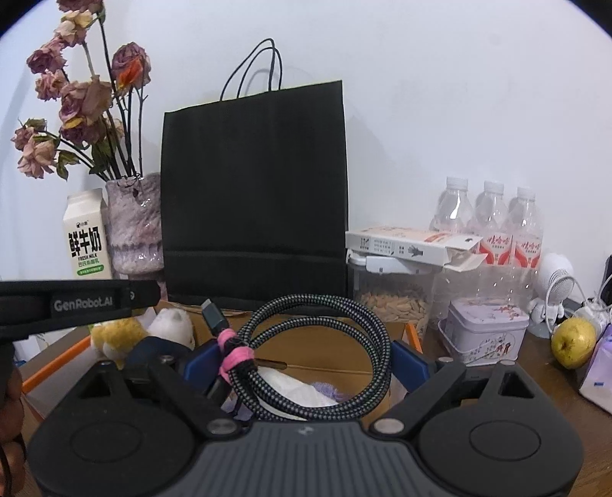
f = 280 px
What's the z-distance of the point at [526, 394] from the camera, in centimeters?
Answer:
6.2 cm
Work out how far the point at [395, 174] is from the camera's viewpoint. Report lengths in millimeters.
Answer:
381 mm
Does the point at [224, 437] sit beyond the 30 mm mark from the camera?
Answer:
yes
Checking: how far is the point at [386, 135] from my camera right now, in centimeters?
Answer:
36.5 cm
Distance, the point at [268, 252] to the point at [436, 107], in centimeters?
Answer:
32.4 cm
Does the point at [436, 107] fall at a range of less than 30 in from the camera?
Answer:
yes
